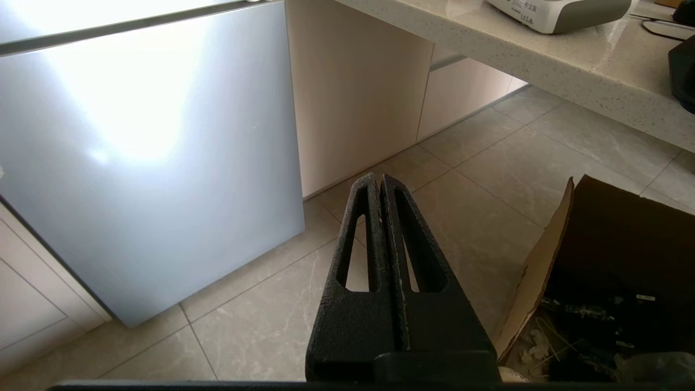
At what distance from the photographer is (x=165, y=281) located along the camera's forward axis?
3.194 ft

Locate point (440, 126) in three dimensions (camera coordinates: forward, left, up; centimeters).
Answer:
(159.2, -40.3, 29.7)

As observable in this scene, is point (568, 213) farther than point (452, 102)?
No

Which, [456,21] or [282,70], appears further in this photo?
[282,70]

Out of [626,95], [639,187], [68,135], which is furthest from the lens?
[639,187]

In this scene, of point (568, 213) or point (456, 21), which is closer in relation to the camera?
point (456, 21)

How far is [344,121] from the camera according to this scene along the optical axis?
1192mm

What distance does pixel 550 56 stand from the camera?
0.43m

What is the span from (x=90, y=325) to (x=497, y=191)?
1.46 m

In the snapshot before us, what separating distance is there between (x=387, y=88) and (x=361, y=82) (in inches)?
5.30

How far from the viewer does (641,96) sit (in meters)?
0.38

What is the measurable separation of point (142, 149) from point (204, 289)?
21.63 inches

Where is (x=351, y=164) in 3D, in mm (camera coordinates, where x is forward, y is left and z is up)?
(1348, -2, 108)

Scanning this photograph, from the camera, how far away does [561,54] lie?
1.429 feet

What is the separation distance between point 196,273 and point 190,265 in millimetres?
45

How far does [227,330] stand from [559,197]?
4.311ft

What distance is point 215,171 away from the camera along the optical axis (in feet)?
2.87

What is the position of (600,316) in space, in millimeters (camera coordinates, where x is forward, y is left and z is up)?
(956, -679, -337)

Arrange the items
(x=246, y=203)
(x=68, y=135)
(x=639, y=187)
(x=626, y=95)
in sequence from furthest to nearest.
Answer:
(x=639, y=187)
(x=246, y=203)
(x=68, y=135)
(x=626, y=95)

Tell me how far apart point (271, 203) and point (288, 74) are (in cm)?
38.9

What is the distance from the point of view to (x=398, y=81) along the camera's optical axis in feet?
4.09

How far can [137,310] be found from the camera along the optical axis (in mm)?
972

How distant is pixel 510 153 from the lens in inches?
63.36
